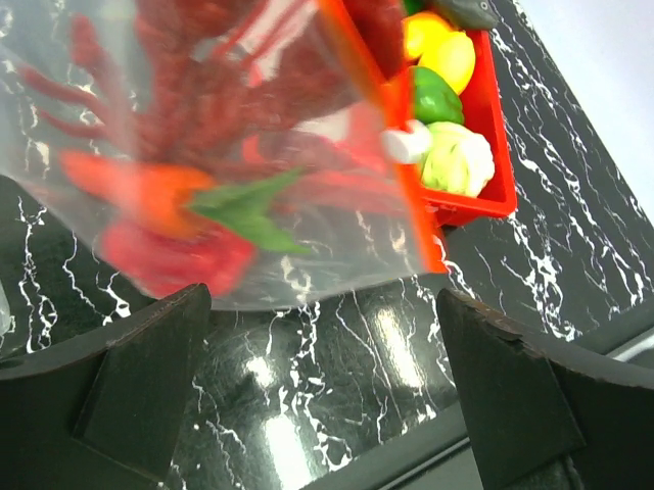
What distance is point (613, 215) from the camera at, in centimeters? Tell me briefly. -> 58.9 centimetres from the camera.
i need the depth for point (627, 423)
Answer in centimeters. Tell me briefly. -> Maybe 5.6 centimetres.
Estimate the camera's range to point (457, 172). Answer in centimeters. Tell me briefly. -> Depth: 40.4 centimetres.
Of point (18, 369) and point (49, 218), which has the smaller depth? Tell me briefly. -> That would be point (18, 369).
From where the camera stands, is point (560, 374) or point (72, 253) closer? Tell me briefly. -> Point (560, 374), I think.
